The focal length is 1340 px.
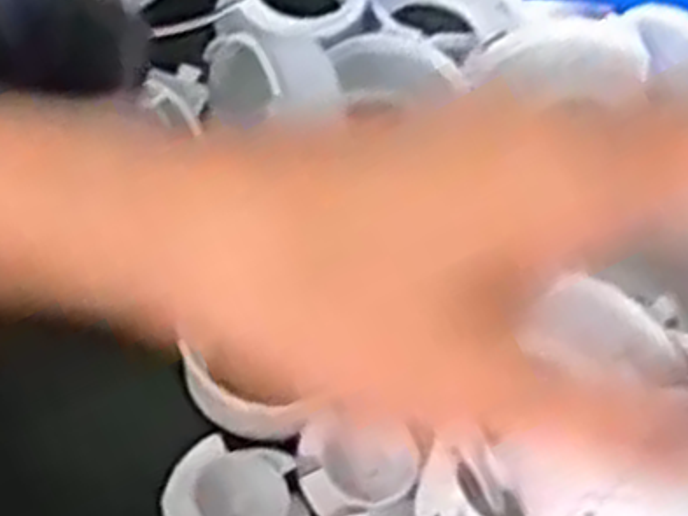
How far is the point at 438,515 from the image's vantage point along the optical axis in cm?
38.2

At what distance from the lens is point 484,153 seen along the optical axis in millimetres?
245

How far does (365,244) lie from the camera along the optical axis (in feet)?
0.797

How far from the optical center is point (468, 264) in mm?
245
